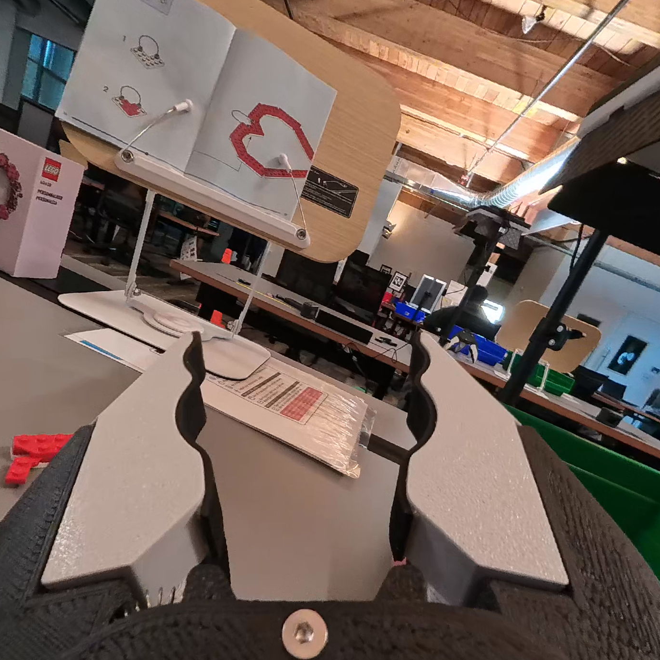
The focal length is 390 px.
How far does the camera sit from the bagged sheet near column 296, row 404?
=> Its depth is about 0.411 m.
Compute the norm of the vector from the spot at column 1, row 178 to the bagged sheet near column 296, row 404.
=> Around 0.392 m.
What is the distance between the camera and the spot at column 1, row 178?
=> Roughly 0.404 m from the viewpoint.
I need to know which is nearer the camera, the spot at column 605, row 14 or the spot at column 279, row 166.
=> The closer one is the spot at column 279, row 166.
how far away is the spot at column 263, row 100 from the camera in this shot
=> 0.451 m or so.
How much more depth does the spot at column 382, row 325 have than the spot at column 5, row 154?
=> Roughly 3.621 m farther from the camera.
